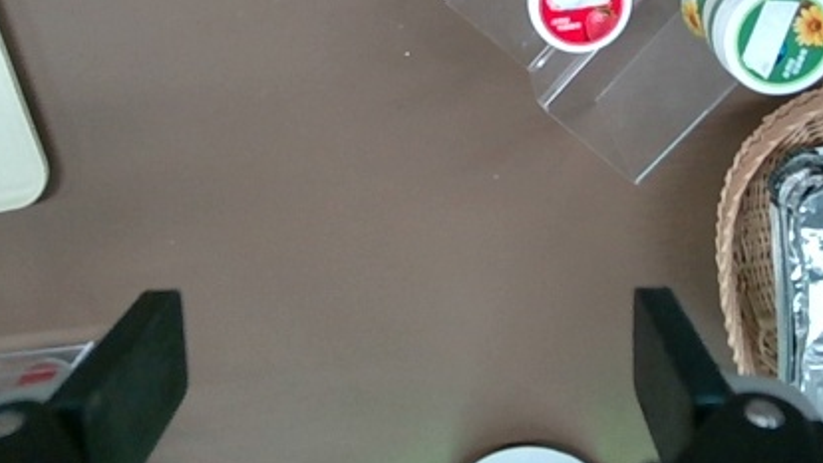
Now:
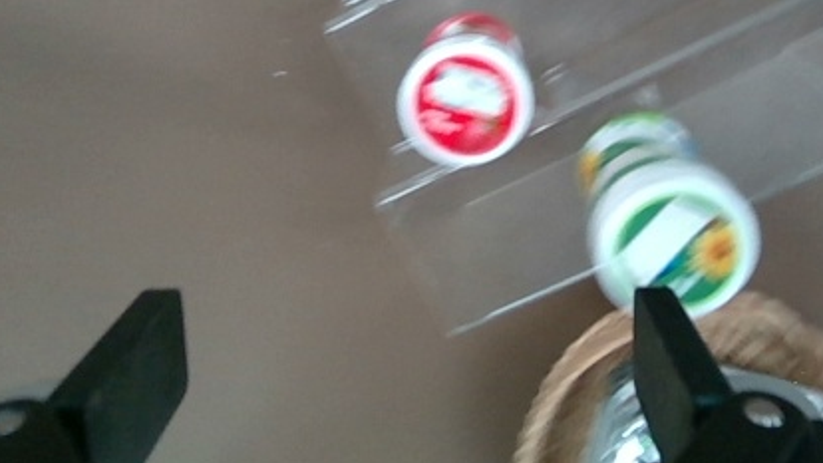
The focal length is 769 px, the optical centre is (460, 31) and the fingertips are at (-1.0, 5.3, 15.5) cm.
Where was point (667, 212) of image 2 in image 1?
[764, 13]
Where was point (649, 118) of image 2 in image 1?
out of view
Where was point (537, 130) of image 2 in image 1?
[637, 6]
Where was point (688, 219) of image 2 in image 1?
[782, 11]
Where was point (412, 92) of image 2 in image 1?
[537, 11]
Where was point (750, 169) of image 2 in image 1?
out of view
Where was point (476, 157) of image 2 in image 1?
[605, 39]
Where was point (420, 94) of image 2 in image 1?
[544, 9]
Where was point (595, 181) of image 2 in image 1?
[702, 18]
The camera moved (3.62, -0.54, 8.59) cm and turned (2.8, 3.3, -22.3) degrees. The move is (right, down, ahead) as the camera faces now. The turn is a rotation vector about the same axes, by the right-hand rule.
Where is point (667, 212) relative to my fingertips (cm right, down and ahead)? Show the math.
Match in image 1: (764, 13)
Lens distortion: small
With the camera's turn undone = (764, 13) rotated by (-2.8, -3.3, 22.3) degrees = (693, 156)
Parallax in y = 156 - 212 = -56 px
Pixels from centre = 156 - 31 = 125 px
Depth = (focal length × move down - pixels from centre × move ahead) / parallax = (769 × (-0.54) - 125 × 8.59) / (-56) = (-415.26 - 1073.75) / (-56) = -1489.01 / (-56) = 26.6 cm
Right of the camera = (x - centre x) × depth / focal length = (667 - 460) × 26.6 / 769 = 7.2 cm
Down from the camera = (y - centre y) × depth / focal length = (212 - 31) × 26.6 / 769 = 6.3 cm
From the fingertips = (right, down, depth) - fingertips = (7.2, 6.3, 26.6) - (-1.0, 5.3, 15.5) = (8.2, 1.0, 11.1) cm
Between the fingers? no
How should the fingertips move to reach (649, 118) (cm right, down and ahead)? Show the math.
Match in image 1: out of view, so can't triangulate
Estimated depth ≈ 34.6 cm
Right of the camera = (x - centre x) × depth / focal length = (649 - 460) × 34.6 / 769 = 8.5 cm
Down from the camera = (y - centre y) × depth / focal length = (118 - 31) × 34.6 / 769 = 3.9 cm
From the fingertips = (right, down, depth) - fingertips = (8.5, 3.9, 34.6) - (-1.0, 5.3, 15.5) = (9.5, -1.4, 19.1) cm
Between the fingers? no
